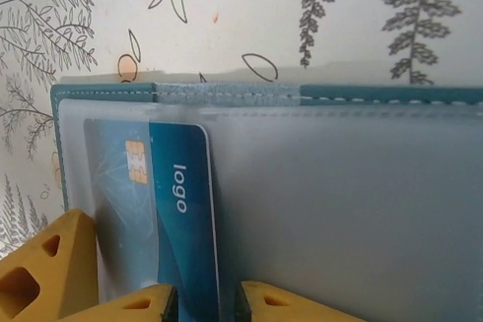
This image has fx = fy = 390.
Question: Sweeping your eyes across the image from right to left, which do you reach first, the blue credit card seen at (150, 166) or the wallet seen at (365, 200)?
Answer: The wallet.

Question: At a constant speed, which of the wallet seen at (365, 200) or the blue credit card seen at (150, 166) would the camera reach later if heading straight for it?
Answer: The blue credit card.

Question: If you subtract the horizontal image position of the wallet seen at (365, 200) from that of the blue credit card seen at (150, 166), measured from the left edge, is the result positive?
Answer: No.

